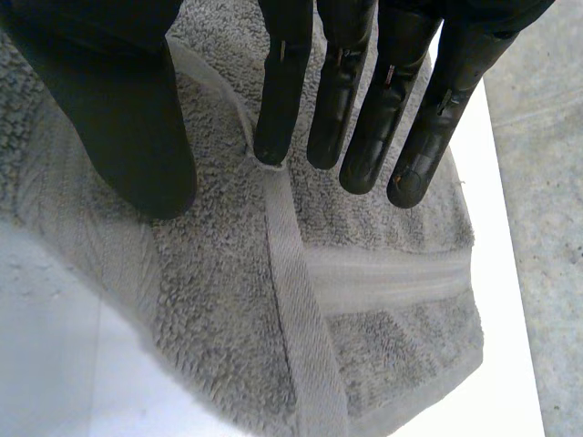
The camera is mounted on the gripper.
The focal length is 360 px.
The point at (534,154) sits 51.0cm from the camera.
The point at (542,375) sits 46.5cm from the camera.
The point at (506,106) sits 54.5cm from the camera.
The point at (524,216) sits 50.6cm from the camera.
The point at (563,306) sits 46.1cm from the camera.
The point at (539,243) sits 48.9cm from the camera.
